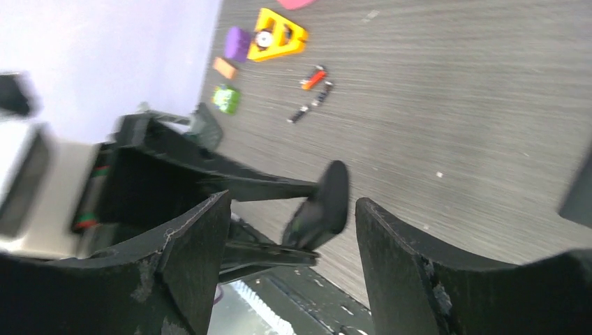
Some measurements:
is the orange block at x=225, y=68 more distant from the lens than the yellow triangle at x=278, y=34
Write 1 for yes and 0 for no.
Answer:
1
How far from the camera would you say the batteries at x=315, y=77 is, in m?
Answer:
0.469 m
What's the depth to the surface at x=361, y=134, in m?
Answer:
0.415 m
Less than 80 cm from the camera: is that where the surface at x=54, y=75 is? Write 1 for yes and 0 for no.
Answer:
1
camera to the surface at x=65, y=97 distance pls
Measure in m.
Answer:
0.605 m
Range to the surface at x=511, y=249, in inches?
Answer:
11.4 in
